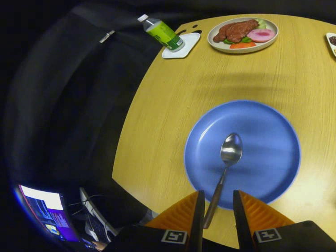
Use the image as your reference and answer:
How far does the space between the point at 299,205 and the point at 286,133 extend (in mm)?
150

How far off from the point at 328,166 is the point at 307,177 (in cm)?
4.5

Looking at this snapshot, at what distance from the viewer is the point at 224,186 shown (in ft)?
0.76

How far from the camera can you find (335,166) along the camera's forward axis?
0.352ft

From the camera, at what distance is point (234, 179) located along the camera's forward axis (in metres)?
0.23

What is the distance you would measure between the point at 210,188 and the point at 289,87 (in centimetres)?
27.7

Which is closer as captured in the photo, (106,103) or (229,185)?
(229,185)

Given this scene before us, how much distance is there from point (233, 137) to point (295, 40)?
34.2 centimetres

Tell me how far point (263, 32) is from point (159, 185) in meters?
0.55

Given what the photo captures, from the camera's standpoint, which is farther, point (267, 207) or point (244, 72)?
point (244, 72)

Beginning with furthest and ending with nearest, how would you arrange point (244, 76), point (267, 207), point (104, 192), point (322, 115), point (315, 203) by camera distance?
point (104, 192), point (244, 76), point (322, 115), point (315, 203), point (267, 207)

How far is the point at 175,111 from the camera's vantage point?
0.38 m

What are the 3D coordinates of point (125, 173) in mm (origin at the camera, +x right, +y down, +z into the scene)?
(-153, 173, 460)

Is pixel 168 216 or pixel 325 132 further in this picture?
pixel 325 132

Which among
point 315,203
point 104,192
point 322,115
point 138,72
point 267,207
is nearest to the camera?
point 267,207

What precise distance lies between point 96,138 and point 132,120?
1.245 feet

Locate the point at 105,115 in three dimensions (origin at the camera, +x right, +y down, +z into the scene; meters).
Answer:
(-0.361, -0.073, 0.780)

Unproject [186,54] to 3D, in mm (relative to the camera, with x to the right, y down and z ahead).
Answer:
(39, -261, 417)

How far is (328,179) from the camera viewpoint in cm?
11.0

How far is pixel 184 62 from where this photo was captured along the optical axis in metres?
0.42

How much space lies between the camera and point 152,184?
0.36 metres

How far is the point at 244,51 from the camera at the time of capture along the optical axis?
0.28m

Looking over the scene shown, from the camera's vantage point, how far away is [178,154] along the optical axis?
330 millimetres
